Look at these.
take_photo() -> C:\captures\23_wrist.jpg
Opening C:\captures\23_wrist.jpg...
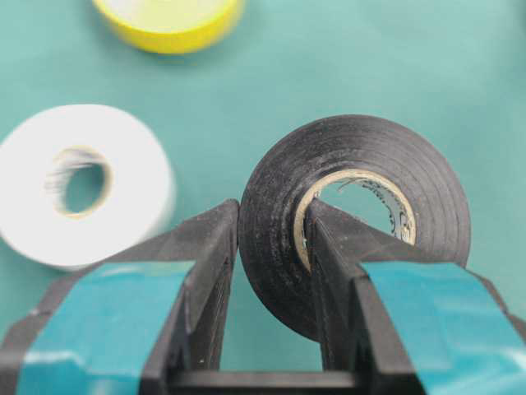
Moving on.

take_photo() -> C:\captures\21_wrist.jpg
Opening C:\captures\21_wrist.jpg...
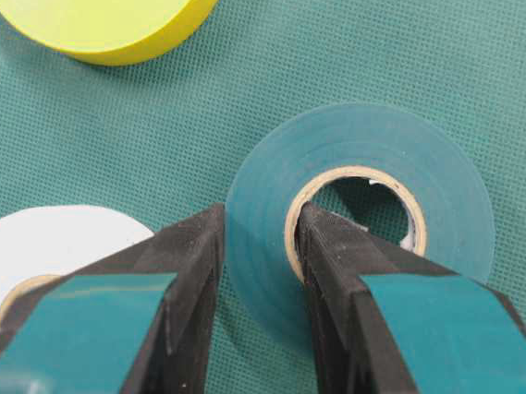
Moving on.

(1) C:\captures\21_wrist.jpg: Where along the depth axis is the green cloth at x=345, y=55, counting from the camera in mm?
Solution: 172
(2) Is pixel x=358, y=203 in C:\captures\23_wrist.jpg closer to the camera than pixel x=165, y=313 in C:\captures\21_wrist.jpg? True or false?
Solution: False.
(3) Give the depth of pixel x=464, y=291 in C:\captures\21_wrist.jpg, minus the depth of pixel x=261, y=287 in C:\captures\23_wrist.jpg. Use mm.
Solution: -54
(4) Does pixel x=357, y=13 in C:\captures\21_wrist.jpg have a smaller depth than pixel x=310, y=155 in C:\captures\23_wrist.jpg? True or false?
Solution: False.
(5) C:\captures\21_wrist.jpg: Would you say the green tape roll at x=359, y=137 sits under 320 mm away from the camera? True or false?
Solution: True.
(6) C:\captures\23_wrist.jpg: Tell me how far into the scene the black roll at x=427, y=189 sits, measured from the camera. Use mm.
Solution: 141
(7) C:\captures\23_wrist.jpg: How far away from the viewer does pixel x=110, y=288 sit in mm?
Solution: 83
